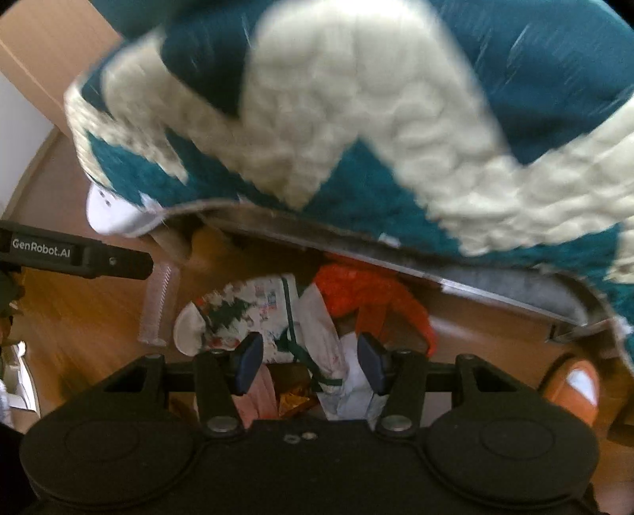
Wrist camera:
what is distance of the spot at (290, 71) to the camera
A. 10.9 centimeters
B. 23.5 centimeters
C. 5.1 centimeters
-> A
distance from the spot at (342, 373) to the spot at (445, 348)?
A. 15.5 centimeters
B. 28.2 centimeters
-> A
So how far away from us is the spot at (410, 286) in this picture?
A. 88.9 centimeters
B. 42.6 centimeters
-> B
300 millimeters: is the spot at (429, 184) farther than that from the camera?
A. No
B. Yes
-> A
